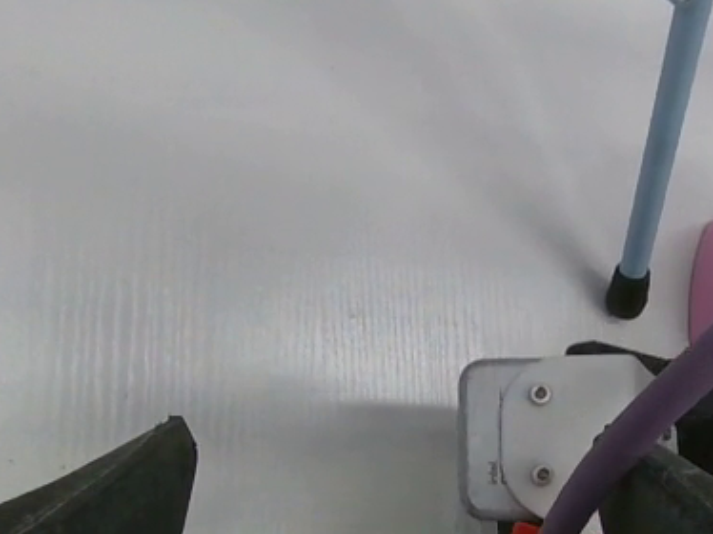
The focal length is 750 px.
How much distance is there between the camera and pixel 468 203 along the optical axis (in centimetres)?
34.2

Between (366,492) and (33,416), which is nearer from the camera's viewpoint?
(33,416)

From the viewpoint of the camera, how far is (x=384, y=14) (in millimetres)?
345

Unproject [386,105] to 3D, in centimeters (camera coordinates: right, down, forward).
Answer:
(1.4, -7.0, 33.5)

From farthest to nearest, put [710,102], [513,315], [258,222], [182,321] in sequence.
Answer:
[710,102] → [513,315] → [258,222] → [182,321]

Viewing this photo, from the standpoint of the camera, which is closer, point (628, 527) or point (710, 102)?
point (628, 527)

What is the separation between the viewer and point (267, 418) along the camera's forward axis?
0.928 ft

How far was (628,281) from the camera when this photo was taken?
34.9 centimetres

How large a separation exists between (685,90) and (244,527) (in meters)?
0.238

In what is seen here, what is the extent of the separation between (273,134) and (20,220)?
10.0cm

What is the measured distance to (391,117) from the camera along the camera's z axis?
1.100ft

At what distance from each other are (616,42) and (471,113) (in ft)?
0.370

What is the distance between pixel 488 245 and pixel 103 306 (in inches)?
6.61

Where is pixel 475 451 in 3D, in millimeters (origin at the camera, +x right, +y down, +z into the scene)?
(29, 44, 175)

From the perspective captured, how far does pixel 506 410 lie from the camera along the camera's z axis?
0.176 meters

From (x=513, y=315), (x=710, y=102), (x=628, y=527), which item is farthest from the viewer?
(x=710, y=102)

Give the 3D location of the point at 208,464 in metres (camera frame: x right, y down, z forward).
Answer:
(-0.053, 0.072, 0.270)

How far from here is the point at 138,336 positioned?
0.888 ft

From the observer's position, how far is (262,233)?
0.299m

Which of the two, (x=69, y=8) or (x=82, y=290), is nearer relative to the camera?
(x=82, y=290)

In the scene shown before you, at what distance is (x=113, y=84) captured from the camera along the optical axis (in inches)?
11.34

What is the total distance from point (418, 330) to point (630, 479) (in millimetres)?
202

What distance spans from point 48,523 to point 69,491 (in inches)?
0.45
